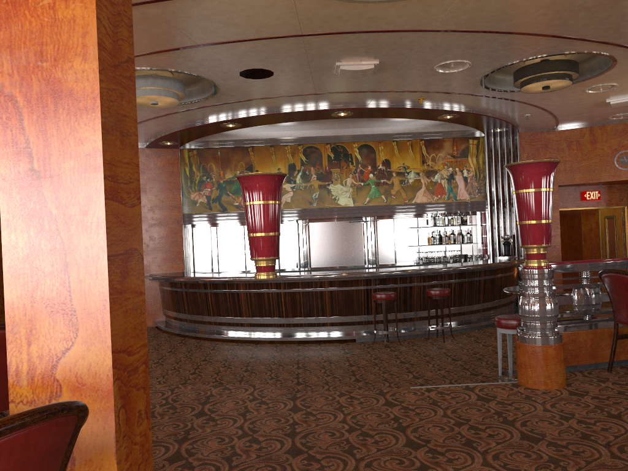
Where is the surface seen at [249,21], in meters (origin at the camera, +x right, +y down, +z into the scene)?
(-0.60, -2.07, 5.07)

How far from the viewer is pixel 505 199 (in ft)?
36.3

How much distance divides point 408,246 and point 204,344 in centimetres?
493

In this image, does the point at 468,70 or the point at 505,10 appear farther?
the point at 468,70

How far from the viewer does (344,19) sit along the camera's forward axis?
5139 mm

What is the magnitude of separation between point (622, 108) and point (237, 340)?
775 cm

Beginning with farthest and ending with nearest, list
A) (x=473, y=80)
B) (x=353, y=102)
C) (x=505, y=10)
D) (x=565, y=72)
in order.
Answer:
(x=353, y=102) → (x=473, y=80) → (x=565, y=72) → (x=505, y=10)

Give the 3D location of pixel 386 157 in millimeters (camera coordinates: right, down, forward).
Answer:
(1484, -1766, 11203)

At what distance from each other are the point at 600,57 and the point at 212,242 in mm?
7598

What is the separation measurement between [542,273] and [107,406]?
3203 millimetres

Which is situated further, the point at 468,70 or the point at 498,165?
the point at 498,165

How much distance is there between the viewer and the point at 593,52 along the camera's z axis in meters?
6.40

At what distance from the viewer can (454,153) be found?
11.2 m

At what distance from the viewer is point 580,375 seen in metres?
4.20

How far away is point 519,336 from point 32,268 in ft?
11.1

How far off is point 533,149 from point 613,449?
9.22 metres

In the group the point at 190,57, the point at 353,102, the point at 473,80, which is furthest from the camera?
the point at 353,102

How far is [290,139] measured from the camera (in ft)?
36.3

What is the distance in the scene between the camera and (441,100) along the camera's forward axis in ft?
27.4

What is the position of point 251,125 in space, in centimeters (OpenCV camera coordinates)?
(-105, -198, 917)

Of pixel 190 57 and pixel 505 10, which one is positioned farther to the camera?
pixel 190 57

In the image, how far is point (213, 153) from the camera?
11.1 m

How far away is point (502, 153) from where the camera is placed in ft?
36.3
